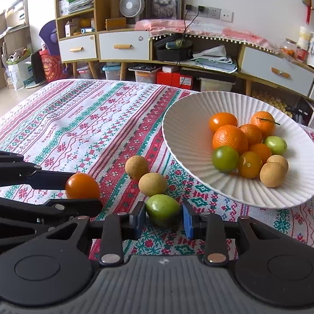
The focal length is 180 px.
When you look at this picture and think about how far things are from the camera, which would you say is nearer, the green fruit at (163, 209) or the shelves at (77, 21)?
The green fruit
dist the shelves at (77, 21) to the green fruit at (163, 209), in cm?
154.0cm
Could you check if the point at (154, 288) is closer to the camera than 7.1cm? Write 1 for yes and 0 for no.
1
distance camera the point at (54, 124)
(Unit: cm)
26.3cm
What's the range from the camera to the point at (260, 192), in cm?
14.6cm
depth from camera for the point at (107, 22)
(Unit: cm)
89.0cm
